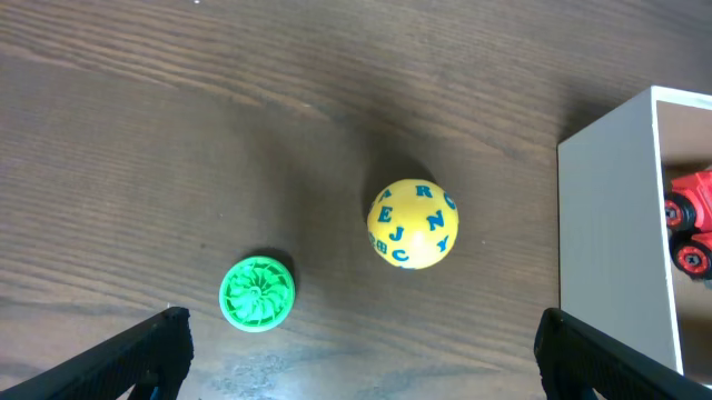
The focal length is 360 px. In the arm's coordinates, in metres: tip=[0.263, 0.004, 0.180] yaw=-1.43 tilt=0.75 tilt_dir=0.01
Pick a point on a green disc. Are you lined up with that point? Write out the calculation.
Green disc: at (258, 293)
Where the gripper would land, going straight down: (326, 314)
Offset right in the image ≈ -0.049 m
Offset up in the image ≈ 0.014 m
Image right, in the arm's axes = (cos(yaw), sin(yaw)) = (cos(-1.43), sin(-1.43)) = (0.140, -0.990)
Image up, in the arm's axes = (-sin(yaw), cos(yaw)) = (0.990, 0.140)
Move = offset right × image right + offset up × image up = -0.049 × (0.140, -0.990) + 0.014 × (0.990, 0.140) = (0.007, 0.050) m
Goal = tip + move = (0.263, 0.004) + (0.007, 0.050) = (0.270, 0.054) m
Length of the move = √(0.007² + 0.050²) = 0.050 m
Lined up (within 0.02 m)? 0.050 ≥ 0.02, so no
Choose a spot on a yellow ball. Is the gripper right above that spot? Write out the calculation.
Yellow ball: at (414, 220)
Where the gripper would land, going straight down: (326, 314)
Offset right in the image ≈ 0.053 m
Offset up in the image ≈ 0.060 m
Image right, in the arm's axes = (cos(yaw), sin(yaw)) = (cos(-1.43), sin(-1.43)) = (0.140, -0.990)
Image up, in the arm's axes = (-sin(yaw), cos(yaw)) = (0.990, 0.140)
Move = offset right × image right + offset up × image up = 0.053 × (0.140, -0.990) + 0.060 × (0.990, 0.140) = (0.067, -0.044) m
Goal = tip + move = (0.263, 0.004) + (0.067, -0.044) = (0.330, -0.040) m
Length of the move = √(0.067² + (-0.044)²) = 0.080 m
Lined up (within 0.02 m)? 0.080 ≥ 0.02, so no
